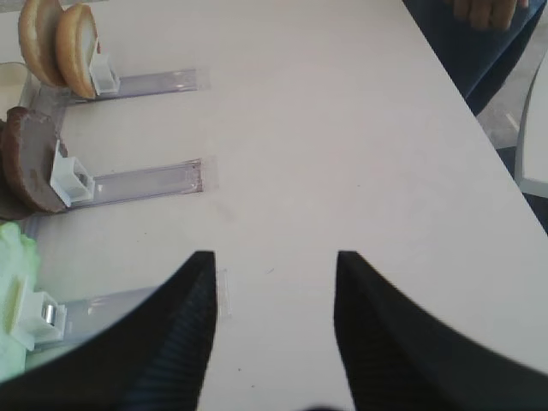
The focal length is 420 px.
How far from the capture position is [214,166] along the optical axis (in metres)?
0.413

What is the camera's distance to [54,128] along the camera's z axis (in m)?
0.379

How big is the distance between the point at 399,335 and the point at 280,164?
1.122 feet

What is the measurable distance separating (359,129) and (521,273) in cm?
19.8

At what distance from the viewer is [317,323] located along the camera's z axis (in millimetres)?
317

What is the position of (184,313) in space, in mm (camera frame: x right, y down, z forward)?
(-19, 25, 86)

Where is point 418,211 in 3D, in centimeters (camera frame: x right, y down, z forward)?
(12.7, 1.7, 37.5)

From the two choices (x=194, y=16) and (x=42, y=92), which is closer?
(x=42, y=92)

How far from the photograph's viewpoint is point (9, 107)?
0.456 metres

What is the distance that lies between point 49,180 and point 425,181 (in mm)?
334

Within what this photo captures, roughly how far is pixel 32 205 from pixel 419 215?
0.323 metres

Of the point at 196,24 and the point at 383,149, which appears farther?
the point at 196,24

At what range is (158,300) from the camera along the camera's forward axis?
0.088 metres

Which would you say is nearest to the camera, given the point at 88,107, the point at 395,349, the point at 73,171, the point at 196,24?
the point at 395,349

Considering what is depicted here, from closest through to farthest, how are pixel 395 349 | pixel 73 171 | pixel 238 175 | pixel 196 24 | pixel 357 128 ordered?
pixel 395 349
pixel 73 171
pixel 238 175
pixel 357 128
pixel 196 24

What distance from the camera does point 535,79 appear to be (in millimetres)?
576

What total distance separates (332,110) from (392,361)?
0.405 metres

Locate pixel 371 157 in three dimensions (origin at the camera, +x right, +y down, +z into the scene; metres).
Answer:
(0.094, -0.034, 0.414)

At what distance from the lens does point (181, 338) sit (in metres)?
0.082

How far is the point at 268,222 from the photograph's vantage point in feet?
1.222

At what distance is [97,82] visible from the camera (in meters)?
0.455

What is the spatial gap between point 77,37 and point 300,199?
26.9cm
